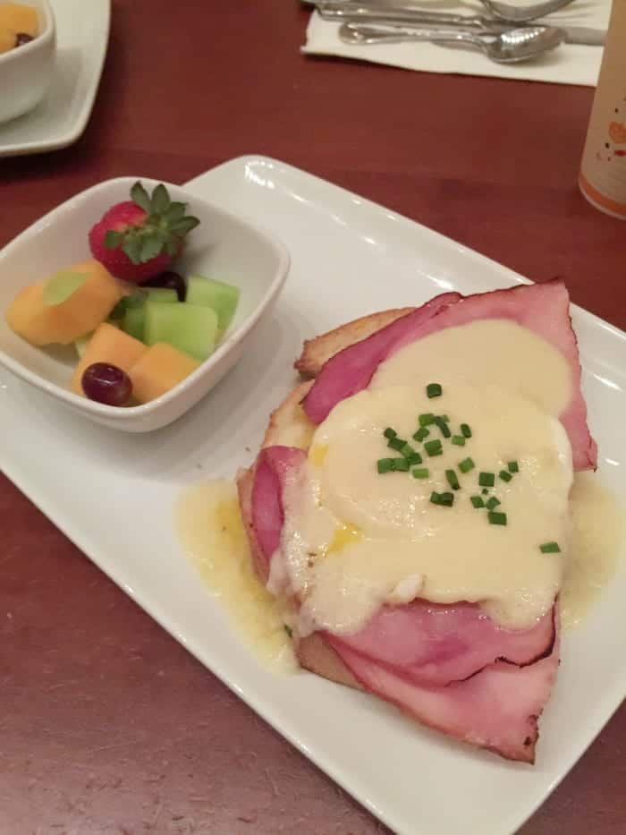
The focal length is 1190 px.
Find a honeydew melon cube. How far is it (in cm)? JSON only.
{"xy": [181, 328], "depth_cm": 51.0}
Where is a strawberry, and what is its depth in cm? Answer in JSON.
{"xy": [141, 234], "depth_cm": 51.8}
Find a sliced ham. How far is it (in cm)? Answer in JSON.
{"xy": [455, 314], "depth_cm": 49.0}
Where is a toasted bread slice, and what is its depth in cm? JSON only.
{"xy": [342, 339], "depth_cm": 52.3}
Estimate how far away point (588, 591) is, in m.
0.456
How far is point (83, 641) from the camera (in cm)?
46.1
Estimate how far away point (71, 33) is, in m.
0.692
